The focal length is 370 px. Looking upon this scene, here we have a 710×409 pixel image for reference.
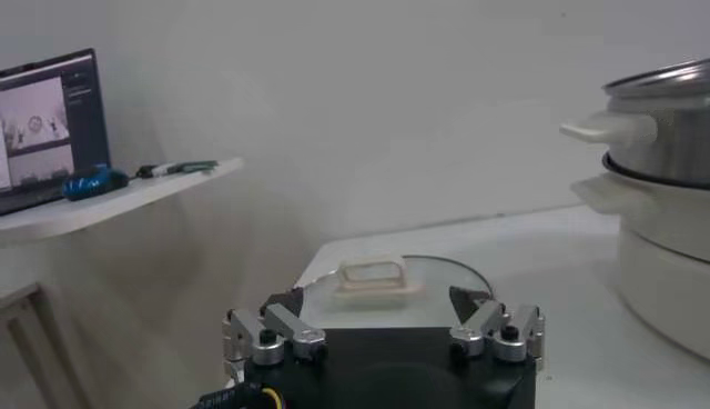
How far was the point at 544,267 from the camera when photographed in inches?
18.93

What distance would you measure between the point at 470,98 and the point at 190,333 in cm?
83.9

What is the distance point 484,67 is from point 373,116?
208 millimetres

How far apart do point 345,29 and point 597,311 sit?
0.568 metres

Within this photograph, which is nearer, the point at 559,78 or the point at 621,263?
the point at 621,263

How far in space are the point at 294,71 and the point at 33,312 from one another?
3.023 ft

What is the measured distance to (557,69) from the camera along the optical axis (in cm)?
60.0

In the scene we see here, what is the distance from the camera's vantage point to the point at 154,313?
905mm

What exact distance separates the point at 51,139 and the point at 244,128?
1.135 ft

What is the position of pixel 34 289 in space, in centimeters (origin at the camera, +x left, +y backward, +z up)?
(83.5, -93.1, -20.9)

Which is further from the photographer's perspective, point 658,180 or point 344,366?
point 658,180

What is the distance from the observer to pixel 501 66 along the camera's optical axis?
614 mm

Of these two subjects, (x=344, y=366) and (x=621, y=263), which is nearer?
(x=344, y=366)

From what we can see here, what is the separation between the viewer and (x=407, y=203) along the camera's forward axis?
0.711 m

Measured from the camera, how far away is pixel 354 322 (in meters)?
0.433

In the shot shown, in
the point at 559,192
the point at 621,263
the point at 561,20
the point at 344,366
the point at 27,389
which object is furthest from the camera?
the point at 27,389

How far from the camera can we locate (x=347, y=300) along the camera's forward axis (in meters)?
0.480

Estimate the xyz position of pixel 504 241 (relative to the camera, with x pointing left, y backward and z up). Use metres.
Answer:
(-0.231, -0.576, -0.053)

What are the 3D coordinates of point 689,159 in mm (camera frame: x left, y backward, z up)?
(-227, -247, 33)

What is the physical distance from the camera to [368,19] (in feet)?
2.068

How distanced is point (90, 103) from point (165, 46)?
177 mm

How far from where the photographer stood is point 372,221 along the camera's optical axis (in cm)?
73.5

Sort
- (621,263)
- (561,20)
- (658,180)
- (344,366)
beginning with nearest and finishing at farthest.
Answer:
1. (344,366)
2. (658,180)
3. (621,263)
4. (561,20)
